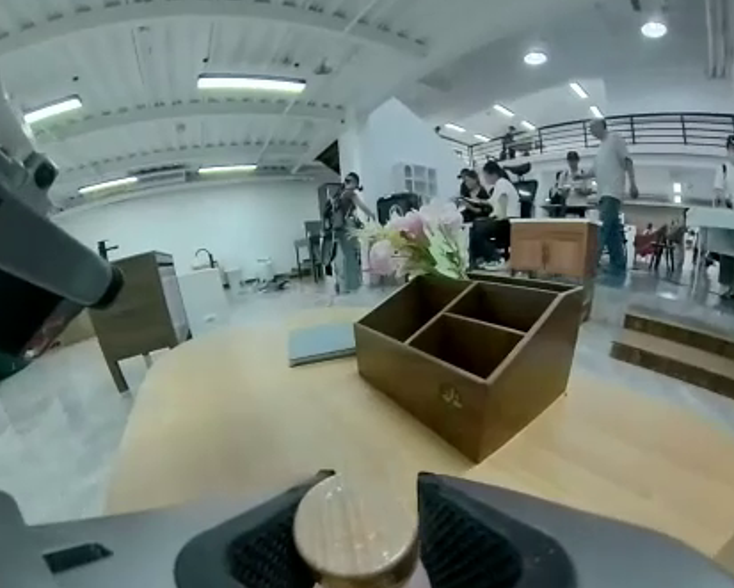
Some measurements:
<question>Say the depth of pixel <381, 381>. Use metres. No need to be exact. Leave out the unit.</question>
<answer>0.28</answer>
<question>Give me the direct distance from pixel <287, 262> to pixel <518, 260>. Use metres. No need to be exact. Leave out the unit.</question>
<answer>5.36</answer>
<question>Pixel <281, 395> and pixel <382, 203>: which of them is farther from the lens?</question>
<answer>pixel <382, 203></answer>
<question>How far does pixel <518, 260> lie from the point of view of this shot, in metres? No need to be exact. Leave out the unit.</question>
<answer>1.90</answer>
